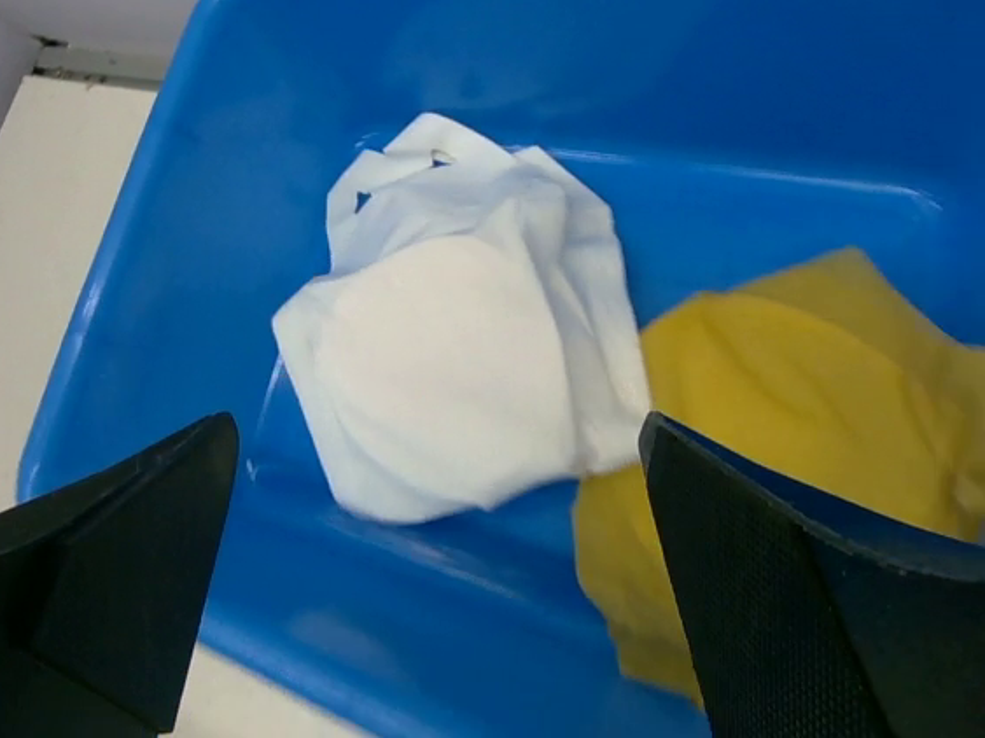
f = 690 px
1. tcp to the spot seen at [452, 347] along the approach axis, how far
13 cm
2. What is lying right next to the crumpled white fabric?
A piece of yellow fabric is lying right next to it.
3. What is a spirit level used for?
It is used to check whether a surface is perfectly horizontal or vertical.
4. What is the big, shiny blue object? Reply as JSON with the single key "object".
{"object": "plastic bin"}
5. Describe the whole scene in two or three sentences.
A shiny blue plastic bin sits on a pale surface, with a crumpled white piece of fabric and a yellow one lying inside it. Two black gripper fingers reach in from the lower left and lower right.
